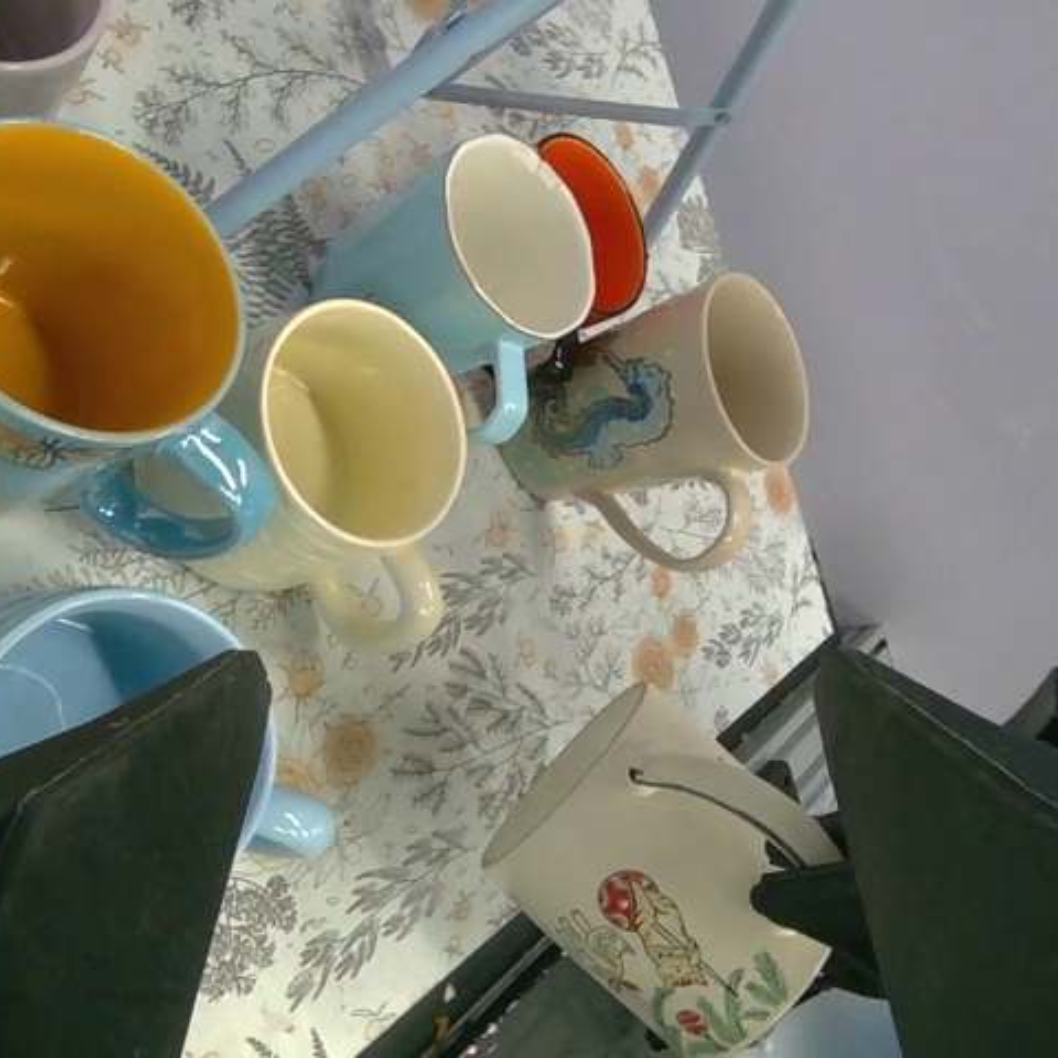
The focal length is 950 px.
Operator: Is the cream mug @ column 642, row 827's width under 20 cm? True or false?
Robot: true
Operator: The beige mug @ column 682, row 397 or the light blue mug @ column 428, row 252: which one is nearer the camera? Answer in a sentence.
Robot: The light blue mug is closest.
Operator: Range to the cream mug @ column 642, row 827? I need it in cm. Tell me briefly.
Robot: 33.7 cm.
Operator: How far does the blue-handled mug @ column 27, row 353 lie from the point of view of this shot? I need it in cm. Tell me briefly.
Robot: Estimated at 32.5 cm.
